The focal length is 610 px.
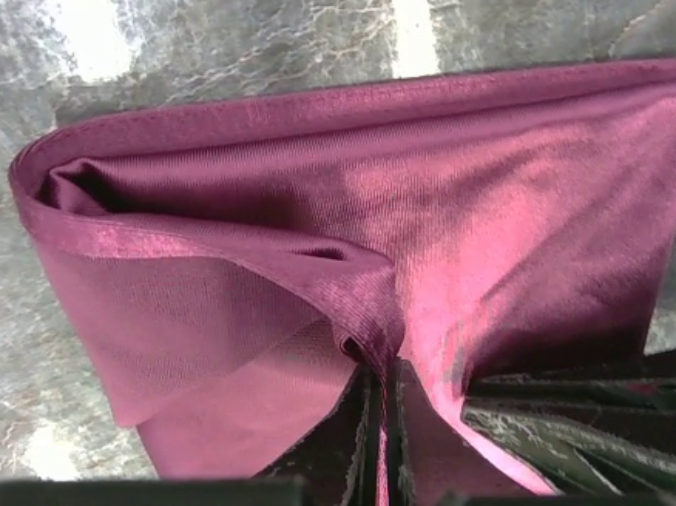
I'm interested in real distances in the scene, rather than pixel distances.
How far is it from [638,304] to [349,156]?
0.328ft

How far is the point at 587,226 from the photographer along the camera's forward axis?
0.519 feet

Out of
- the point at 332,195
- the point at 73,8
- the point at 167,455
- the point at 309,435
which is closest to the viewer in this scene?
the point at 309,435

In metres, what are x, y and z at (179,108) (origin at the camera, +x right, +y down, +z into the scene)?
(-0.034, -0.031, 0.136)

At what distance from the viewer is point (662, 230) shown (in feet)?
0.522

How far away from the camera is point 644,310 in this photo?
175 mm

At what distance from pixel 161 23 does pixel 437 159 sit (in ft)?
0.213

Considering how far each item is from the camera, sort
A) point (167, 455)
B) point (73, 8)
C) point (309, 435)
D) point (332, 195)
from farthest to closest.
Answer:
point (167, 455) → point (332, 195) → point (73, 8) → point (309, 435)

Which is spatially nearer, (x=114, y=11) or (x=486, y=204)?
(x=114, y=11)

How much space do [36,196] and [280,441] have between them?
9.5cm

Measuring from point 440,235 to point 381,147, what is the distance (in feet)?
0.097

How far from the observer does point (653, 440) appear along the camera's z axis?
131mm

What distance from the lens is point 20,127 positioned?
0.136m

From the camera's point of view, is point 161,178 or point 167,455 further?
point 167,455

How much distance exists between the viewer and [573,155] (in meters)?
0.145

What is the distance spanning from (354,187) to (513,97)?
0.043 metres

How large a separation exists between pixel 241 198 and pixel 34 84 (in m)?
0.047

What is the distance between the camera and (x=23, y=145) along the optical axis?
138 millimetres

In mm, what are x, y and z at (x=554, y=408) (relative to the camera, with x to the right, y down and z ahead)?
(59, 42, 158)

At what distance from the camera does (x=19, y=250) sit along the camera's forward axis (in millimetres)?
152

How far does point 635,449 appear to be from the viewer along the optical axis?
0.132 meters

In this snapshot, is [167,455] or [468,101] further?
[167,455]

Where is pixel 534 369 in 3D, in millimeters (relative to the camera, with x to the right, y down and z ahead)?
(63, 37, 187)
